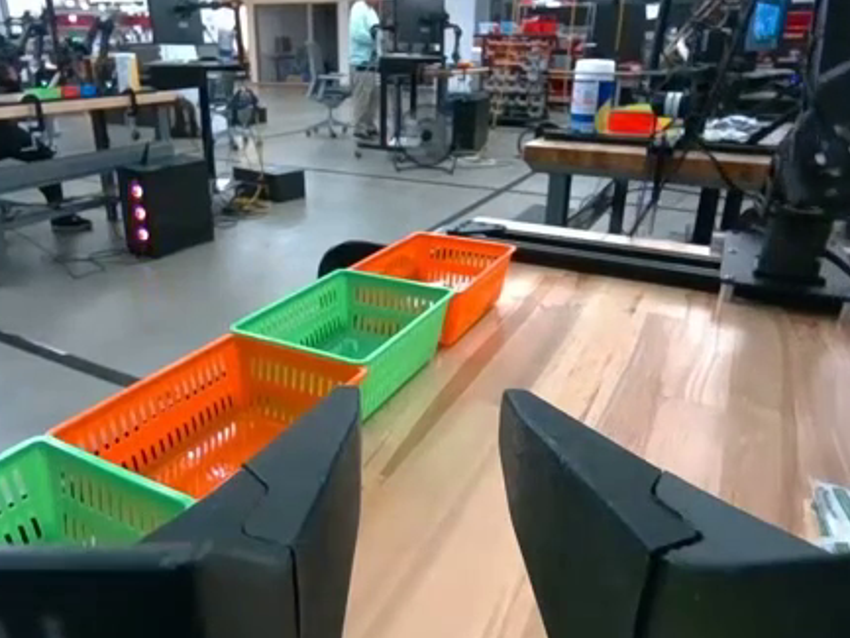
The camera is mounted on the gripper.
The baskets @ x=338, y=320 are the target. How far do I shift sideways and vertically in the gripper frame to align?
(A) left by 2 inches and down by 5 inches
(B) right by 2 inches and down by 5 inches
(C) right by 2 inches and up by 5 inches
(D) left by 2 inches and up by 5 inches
A
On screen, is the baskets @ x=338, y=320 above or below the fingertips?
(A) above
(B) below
A
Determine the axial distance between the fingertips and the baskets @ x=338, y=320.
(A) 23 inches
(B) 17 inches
B
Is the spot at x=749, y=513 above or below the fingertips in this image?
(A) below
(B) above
A
